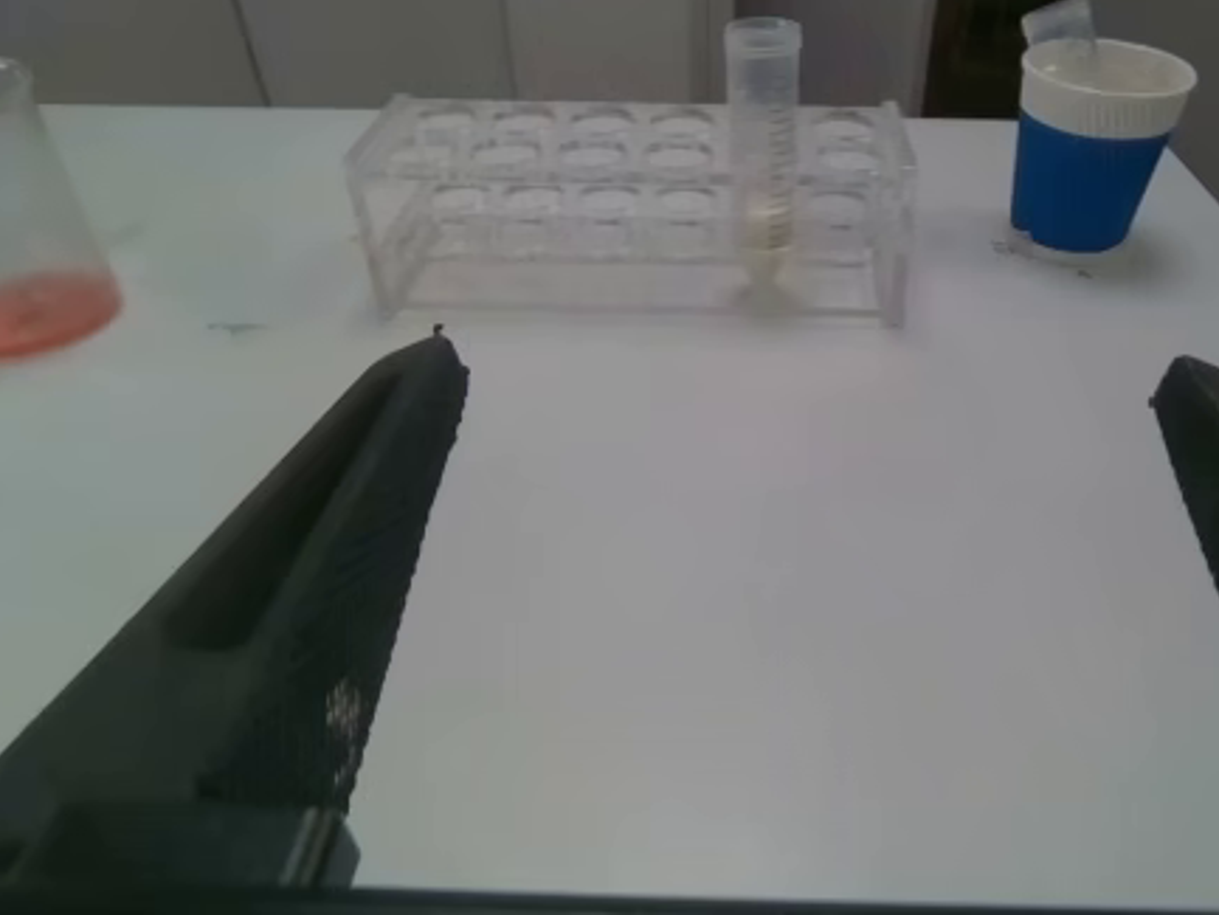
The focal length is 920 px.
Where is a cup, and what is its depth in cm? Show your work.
Location: (1107, 88)
Edges: (1094, 254), (1111, 41)
Size in the image = sqrt((1111 - 1094)^2 + (254 - 41)^2) = 214 px
Actual size: about 10.1 cm
Depth = focal length * actual size / size in the image = 920 * 10.1 / 214 = 43.4 cm
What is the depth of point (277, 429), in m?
0.356
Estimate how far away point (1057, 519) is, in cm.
32.3
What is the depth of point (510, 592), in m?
0.295
